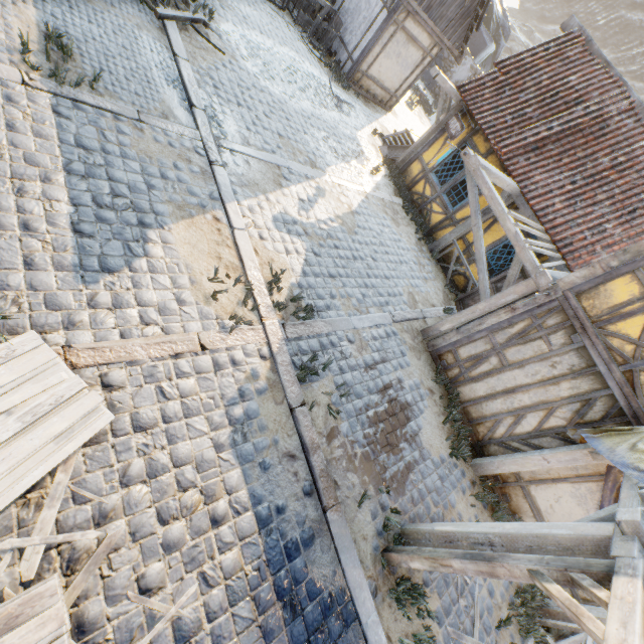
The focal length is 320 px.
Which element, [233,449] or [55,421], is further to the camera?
[233,449]

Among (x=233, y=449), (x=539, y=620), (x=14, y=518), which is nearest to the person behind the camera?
(x=14, y=518)

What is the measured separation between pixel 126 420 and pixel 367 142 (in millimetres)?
11443

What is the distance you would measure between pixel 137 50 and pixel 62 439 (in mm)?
7039

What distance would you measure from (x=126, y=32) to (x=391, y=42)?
955 cm

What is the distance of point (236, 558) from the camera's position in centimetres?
356

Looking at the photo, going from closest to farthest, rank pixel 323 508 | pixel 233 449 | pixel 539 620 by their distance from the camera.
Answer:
pixel 233 449
pixel 323 508
pixel 539 620

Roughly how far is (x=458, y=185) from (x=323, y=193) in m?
4.81

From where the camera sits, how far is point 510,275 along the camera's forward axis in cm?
654

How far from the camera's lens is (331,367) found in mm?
5668

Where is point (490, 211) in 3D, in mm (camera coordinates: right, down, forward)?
(4801, -3139, 9172)

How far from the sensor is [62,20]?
17.4 ft

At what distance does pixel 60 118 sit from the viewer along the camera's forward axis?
4.51 m

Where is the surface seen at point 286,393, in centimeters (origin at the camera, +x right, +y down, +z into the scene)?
(-53, 107, 480)

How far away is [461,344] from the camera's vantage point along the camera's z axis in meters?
7.30

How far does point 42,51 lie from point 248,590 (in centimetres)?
784

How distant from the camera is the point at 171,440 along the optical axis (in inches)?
144

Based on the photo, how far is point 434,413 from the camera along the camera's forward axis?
6969 mm

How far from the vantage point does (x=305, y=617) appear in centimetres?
373

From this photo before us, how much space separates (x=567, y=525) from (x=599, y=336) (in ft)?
11.4

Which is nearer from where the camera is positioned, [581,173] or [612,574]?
[612,574]

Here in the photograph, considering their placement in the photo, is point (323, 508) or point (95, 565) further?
point (323, 508)

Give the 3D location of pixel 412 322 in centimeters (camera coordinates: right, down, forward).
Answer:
(224, 1, 801)
